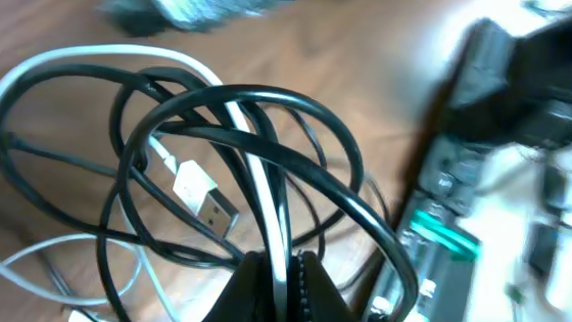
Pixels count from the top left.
The estimated depth of the spot at <527, 256> from the camera is 39.4cm.
The spot at <235, 61> lies at roughly 35.2cm from the camera.
Between the spot at <69, 117> and the spot at <379, 137>, the one more in the foreground is the spot at <69, 117>.
From the viewpoint of this photo, the spot at <239, 199> is 31.5cm away.
In this image, the depth of the spot at <540, 315> is roughly 37.6cm.
The distance from the camera to the spot at <467, 302> is 34.0cm.
